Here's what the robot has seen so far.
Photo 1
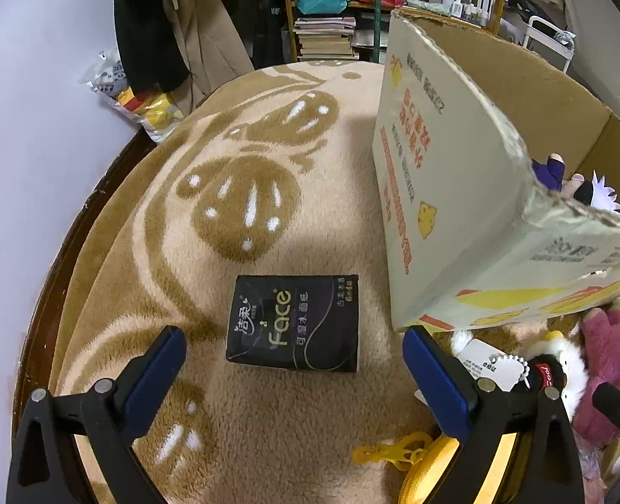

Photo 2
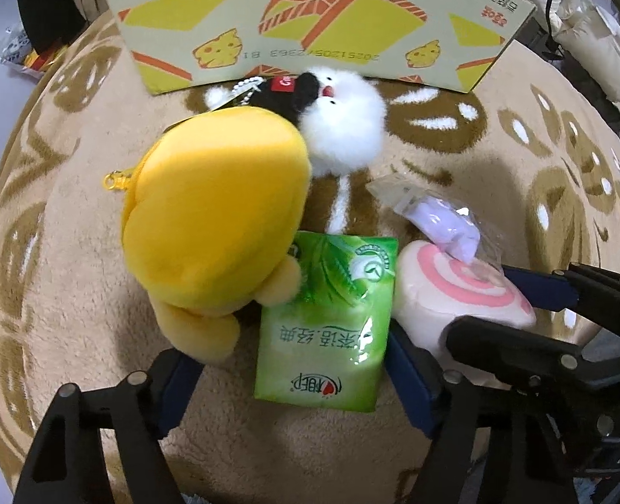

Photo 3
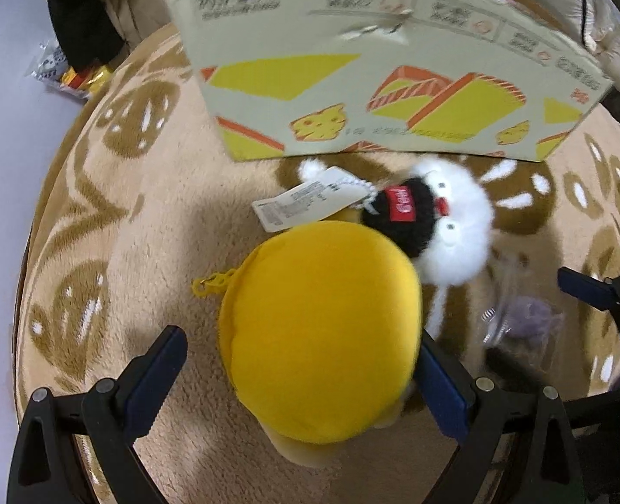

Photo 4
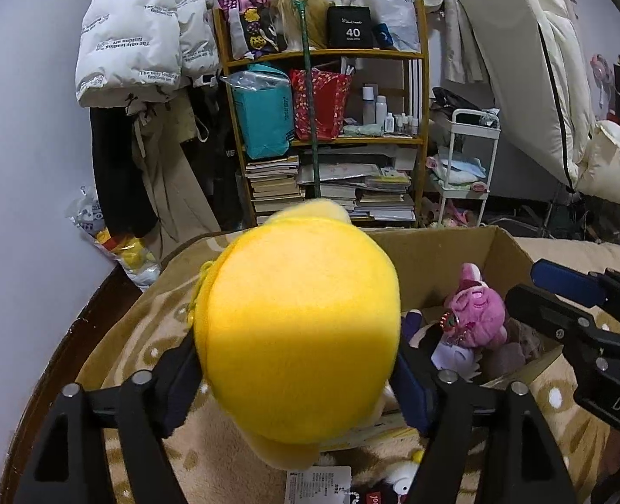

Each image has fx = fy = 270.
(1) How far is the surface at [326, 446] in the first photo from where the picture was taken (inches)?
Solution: 4.5 inches
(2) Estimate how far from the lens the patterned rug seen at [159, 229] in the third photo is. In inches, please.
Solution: 5.7 inches
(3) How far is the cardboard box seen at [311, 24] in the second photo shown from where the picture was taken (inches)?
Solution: 4.2 inches
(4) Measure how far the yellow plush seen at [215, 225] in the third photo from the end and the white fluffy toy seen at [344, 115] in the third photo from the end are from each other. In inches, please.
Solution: 2.9 inches
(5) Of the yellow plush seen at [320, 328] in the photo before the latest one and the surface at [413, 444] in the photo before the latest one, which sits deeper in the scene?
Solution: the surface at [413, 444] in the photo before the latest one
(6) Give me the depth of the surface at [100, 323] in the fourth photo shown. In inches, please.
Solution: 32.9 inches
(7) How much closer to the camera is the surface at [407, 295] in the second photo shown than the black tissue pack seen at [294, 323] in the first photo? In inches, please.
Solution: 1.0 inches
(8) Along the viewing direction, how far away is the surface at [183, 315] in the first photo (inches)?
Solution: 6.2 inches
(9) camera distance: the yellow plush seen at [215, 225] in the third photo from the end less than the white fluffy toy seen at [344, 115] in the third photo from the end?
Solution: yes
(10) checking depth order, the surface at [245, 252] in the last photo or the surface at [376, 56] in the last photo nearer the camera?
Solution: the surface at [245, 252] in the last photo
